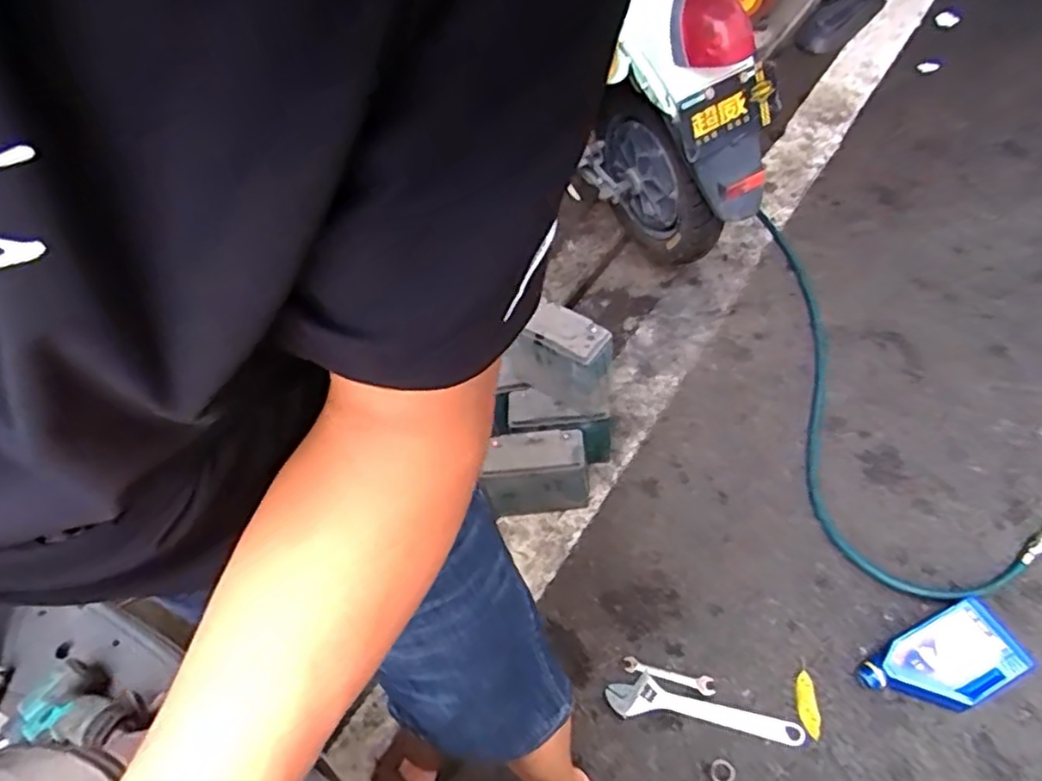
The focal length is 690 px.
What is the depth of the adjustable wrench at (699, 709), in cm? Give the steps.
Edge pixels: (605, 694), (802, 728)
True size parallel to the image plane ≈ 31.3 cm
Apparent size = √((802 - 605)² + (728 - 694)²) = 200 px
Depth = focal length · true size / apparent size = 690 · 31.3 / 200 = 108.0 cm
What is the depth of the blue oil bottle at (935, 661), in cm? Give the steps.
Edge pixels: (868, 687), (993, 612)
True size parallel to the image plane ≈ 22.2 cm
Apparent size = √((993 - 868)² + (687 - 612)²) = 146 px
Depth = focal length · true size / apparent size = 690 · 22.2 / 146 = 104.9 cm
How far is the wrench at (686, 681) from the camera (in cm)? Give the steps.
Edge pixels: (623, 664), (715, 688)
True size parallel to the image plane ≈ 15.3 cm
Apparent size = √((715 - 623)² + (688 - 664)²) = 95 px
Depth = focal length · true size / apparent size = 690 · 15.3 / 95 = 111.1 cm
